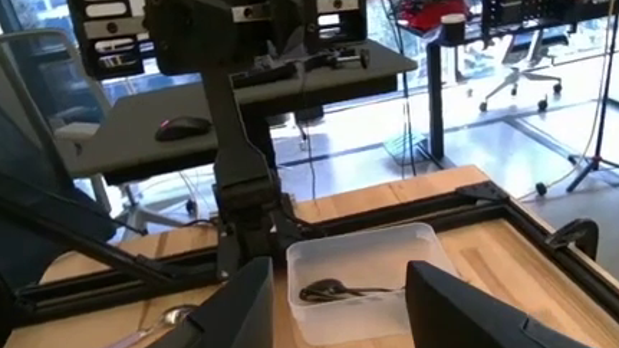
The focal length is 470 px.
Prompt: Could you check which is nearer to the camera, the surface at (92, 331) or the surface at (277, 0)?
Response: the surface at (277, 0)

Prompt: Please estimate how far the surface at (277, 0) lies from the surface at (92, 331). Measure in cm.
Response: 52.9 cm

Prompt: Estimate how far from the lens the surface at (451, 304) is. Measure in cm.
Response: 8.0 cm

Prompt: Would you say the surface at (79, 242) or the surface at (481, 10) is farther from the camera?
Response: the surface at (481, 10)

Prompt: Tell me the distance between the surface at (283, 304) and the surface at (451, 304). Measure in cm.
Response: 54.1 cm

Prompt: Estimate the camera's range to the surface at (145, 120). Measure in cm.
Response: 124.7 cm

